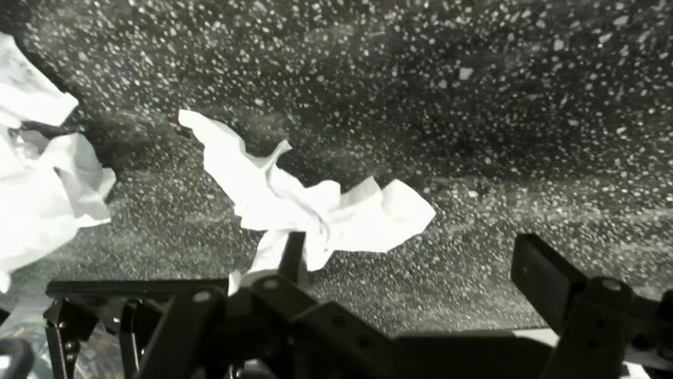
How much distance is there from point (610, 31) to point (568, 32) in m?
0.013

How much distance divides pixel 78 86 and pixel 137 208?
11.1 cm

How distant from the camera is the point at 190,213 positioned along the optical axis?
10.96 inches

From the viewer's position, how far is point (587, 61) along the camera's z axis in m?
0.142

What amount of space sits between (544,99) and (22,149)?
23.9cm

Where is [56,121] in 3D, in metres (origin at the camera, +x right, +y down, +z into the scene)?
(-0.142, -0.035, 0.195)

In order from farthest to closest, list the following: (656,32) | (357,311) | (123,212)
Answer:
(357,311) > (123,212) > (656,32)

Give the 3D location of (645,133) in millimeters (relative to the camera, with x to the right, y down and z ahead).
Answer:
(129, -24, 162)

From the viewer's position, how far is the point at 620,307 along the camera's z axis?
0.334ft

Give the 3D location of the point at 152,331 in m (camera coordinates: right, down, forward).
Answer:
(-0.162, 0.123, 0.337)

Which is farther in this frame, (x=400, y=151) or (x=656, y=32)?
(x=400, y=151)

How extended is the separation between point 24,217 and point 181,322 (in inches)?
4.68

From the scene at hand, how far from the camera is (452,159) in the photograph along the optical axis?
0.192 metres

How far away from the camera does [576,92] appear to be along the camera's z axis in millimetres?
153

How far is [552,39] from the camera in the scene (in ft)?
0.452

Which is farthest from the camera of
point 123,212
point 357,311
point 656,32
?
point 357,311

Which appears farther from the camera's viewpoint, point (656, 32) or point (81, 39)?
point (81, 39)

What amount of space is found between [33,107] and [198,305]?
0.506ft

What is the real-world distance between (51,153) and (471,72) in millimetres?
197

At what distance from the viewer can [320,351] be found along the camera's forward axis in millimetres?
86

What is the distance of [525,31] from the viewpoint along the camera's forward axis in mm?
137

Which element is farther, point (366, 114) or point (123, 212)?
point (123, 212)

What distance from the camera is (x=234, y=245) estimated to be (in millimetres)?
305
